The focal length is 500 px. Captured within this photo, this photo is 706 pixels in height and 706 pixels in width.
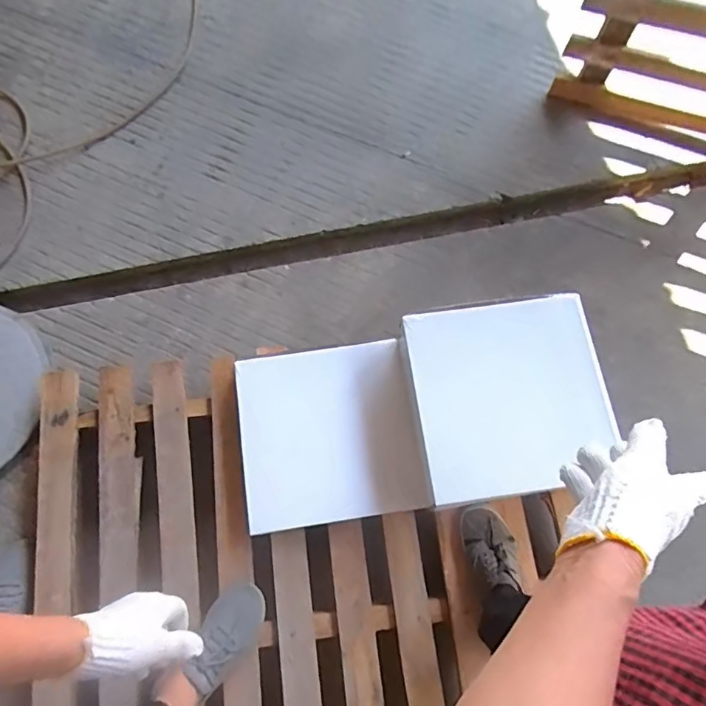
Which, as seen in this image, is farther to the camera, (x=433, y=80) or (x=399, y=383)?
(x=433, y=80)

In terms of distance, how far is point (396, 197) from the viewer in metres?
1.234

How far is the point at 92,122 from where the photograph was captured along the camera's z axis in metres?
1.258

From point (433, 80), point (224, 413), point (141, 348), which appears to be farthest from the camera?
point (433, 80)

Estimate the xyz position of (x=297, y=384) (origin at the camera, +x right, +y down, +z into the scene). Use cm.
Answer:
(-10.5, 5.9, 94.2)

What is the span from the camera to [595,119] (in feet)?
4.449

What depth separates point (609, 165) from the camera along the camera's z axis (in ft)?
4.190

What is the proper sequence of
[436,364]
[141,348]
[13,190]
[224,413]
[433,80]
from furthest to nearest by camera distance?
[433,80], [13,190], [141,348], [224,413], [436,364]

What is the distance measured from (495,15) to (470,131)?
0.476m

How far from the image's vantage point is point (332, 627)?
2.930 feet

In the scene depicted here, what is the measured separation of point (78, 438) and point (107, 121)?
32.24 inches

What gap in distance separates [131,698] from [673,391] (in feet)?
3.816

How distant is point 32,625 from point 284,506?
504 mm

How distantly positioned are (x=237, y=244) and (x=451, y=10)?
0.993 metres

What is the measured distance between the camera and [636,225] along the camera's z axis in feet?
3.985

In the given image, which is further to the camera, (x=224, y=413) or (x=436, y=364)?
(x=224, y=413)

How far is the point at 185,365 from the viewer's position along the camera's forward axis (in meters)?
1.065

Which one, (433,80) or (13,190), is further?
(433,80)

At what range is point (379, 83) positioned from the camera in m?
1.311

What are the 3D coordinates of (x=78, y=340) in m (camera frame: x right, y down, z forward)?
(-0.602, -0.028, 1.095)

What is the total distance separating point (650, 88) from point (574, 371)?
2.946 ft

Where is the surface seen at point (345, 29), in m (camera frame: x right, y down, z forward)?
(-0.021, -0.898, 1.383)

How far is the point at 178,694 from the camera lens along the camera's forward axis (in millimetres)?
733
